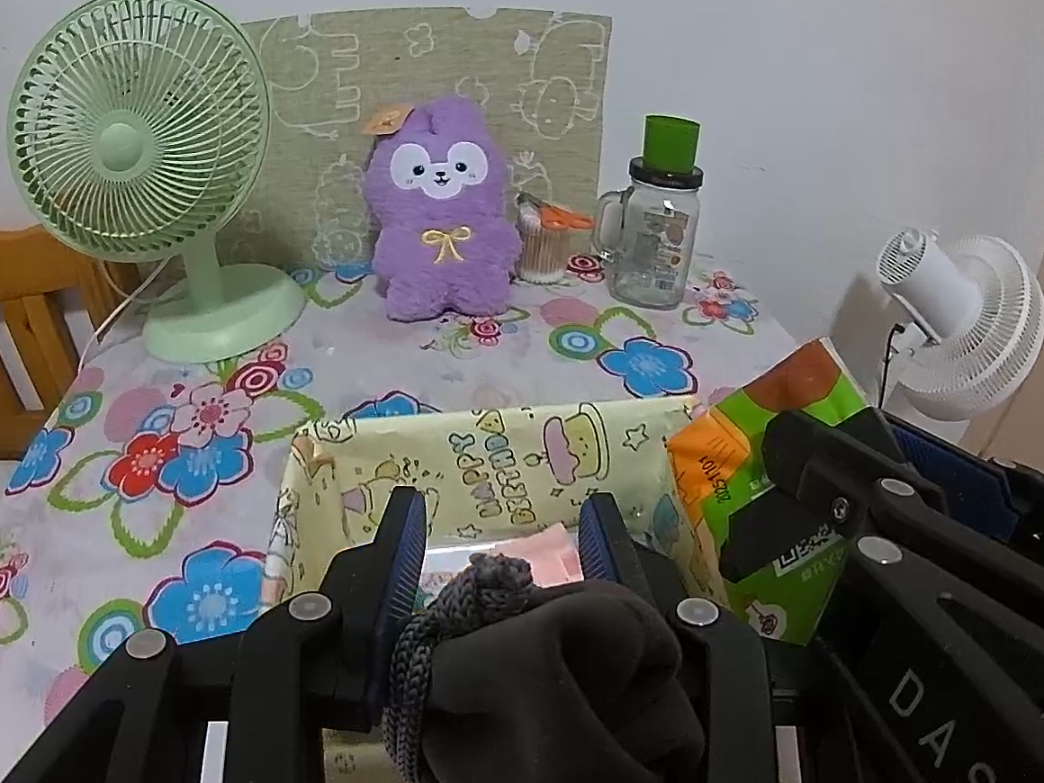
From the viewpoint of someone looking back toward the camera, is the purple plush bunny at 435,184 left of the green lid at 670,139? no
Suppose scene points in front of the lens get negative z values. Which object's z is the maximum of the two, the green lid at 670,139 or the green desk fan at 139,107? the green desk fan
Were the wrist camera rolled upside down about its lens axis, would the purple plush bunny at 435,184 show up to the left or right of the green desk fan at 139,107? left
Relative to the green desk fan at 139,107, is steering to the left a move away from or toward it? toward
If a sonar at the camera pinged, whose echo would come back last, the purple plush bunny at 435,184 or the green desk fan at 139,107? the purple plush bunny
